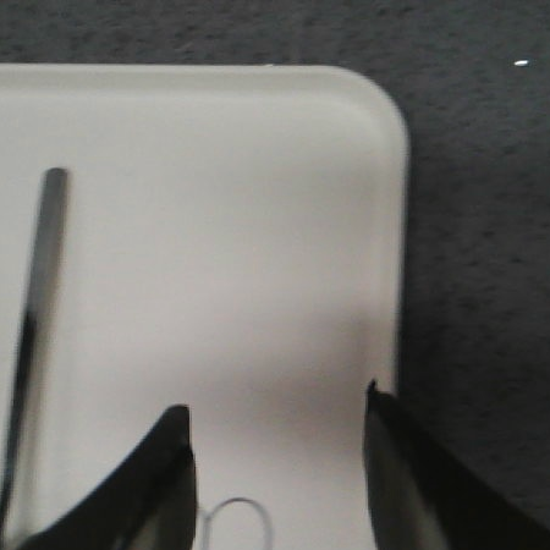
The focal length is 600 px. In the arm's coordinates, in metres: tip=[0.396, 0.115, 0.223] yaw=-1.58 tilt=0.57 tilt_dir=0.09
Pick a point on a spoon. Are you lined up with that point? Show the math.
Spoon: pixel (54, 190)
Going straight down, the gripper lands at: (300, 425)
Gap right in the picture: about -0.092 m
Gap up in the picture: about 0.090 m
Picture right, in the arm's axes = (cos(yaw), sin(yaw)) = (cos(-1.58), sin(-1.58)) = (-0.009, -1.000)
Picture up, in the arm's axes = (-sin(yaw), cos(yaw)) = (1.000, -0.009)
Move = gap right * picture right + gap up * picture up = -0.092 * (-0.009, -1.000) + 0.090 * (1.000, -0.009) = (0.091, 0.091) m
Target = tip + move = (0.396, 0.115) + (0.091, 0.091) = (0.487, 0.206) m
Distance to move = sqrt(0.091^2 + 0.091^2) = 0.129 m
Lined up (within 0.02 m)? 0.129 >= 0.02, so no
